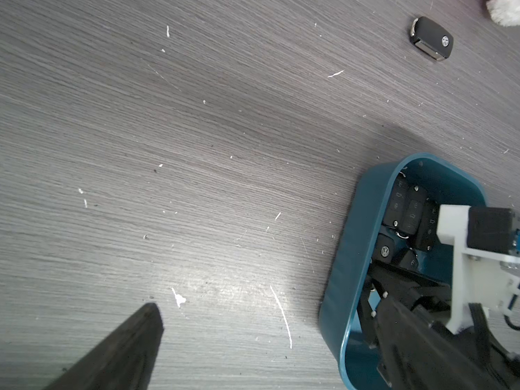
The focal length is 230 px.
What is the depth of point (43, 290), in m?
0.199
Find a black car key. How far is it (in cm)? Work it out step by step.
Pixel: (398, 202)
Opposite edges: (390, 227), (405, 178)
Apparent size = √((405 − 390)² + (227 − 178)²) = 51 px
Actual size ≈ 6.0 cm
Depth = focal length × actual size / apparent size = 230 × 6.0 / 51 = 27.1 cm
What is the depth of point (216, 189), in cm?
24.1
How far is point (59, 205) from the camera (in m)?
0.201
